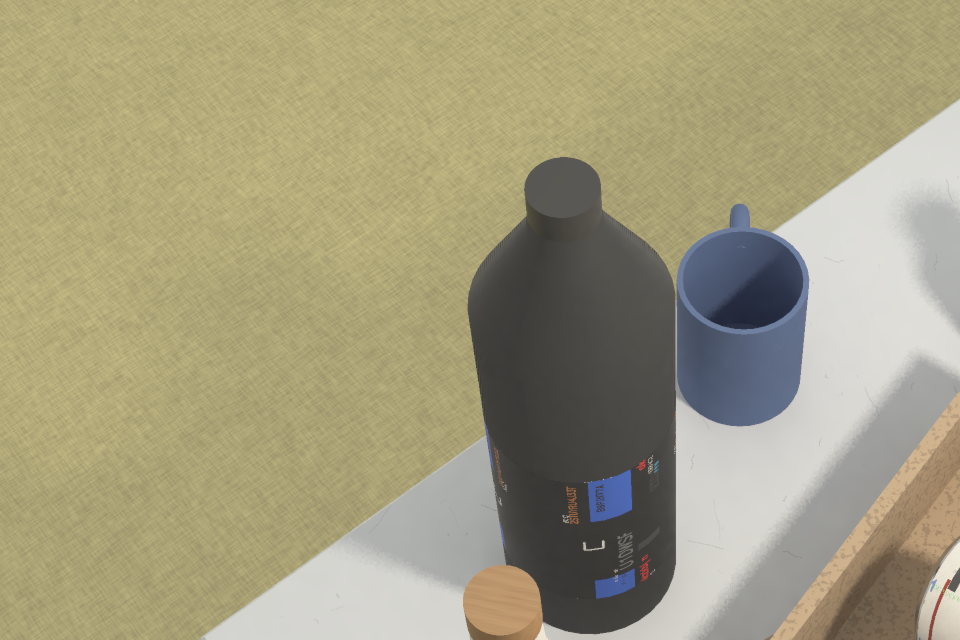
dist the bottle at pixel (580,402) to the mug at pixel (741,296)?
0.278 m

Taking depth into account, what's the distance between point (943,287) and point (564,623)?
0.293 m

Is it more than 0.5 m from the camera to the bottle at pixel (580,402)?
yes

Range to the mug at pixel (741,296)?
1.095 m

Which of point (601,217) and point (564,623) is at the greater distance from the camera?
point (564,623)

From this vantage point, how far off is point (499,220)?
1.927 m

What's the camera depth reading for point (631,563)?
0.970 m

